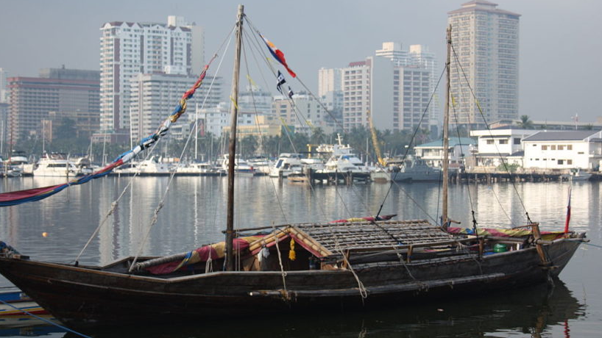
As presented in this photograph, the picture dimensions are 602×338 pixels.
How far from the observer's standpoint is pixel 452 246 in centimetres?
1838

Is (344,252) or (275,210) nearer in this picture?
(344,252)

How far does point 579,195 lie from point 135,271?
5522 cm

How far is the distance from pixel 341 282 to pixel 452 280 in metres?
3.23

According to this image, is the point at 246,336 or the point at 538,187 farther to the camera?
the point at 538,187

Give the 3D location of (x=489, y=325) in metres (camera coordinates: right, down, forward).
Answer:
(4.35, 3.61, 16.54)

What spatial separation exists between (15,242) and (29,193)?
54.9ft

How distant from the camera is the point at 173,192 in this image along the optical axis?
69.2 metres

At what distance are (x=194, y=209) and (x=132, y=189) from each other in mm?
21621

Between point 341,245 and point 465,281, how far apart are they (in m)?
3.43

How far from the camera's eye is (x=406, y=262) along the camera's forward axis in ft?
55.0

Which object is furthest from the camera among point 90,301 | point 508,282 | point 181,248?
point 181,248

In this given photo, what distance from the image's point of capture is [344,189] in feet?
256

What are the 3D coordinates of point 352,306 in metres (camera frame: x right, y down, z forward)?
(1.17, 3.14, 16.37)

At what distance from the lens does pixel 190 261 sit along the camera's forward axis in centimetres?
1651

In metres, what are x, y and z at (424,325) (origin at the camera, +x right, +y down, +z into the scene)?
(2.80, 3.57, 16.29)

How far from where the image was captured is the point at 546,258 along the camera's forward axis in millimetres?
19624

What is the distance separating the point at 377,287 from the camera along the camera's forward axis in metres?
16.2

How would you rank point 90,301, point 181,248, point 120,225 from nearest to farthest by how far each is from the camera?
point 90,301 → point 181,248 → point 120,225

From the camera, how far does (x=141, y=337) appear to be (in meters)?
14.7

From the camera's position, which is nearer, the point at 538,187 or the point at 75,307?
the point at 75,307

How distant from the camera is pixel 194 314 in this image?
15.0 meters

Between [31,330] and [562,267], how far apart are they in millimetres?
14720
